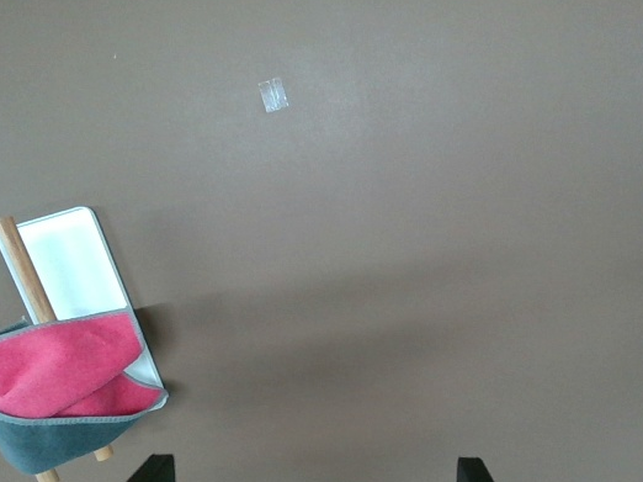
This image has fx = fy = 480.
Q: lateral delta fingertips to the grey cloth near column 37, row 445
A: 26.4 cm left, approximately.
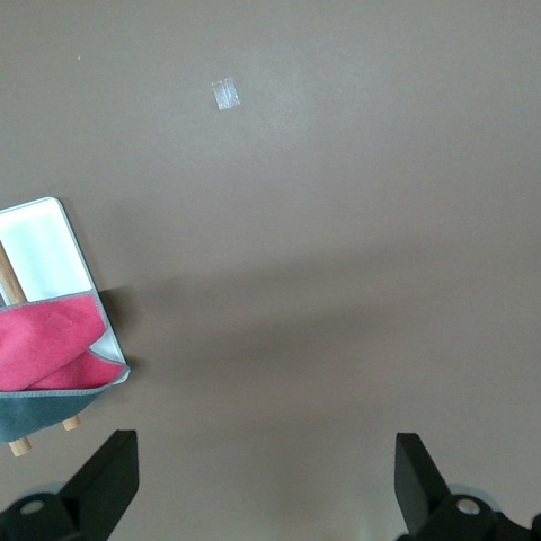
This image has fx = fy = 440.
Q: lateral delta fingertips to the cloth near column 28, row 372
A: 24.8 cm left, approximately.
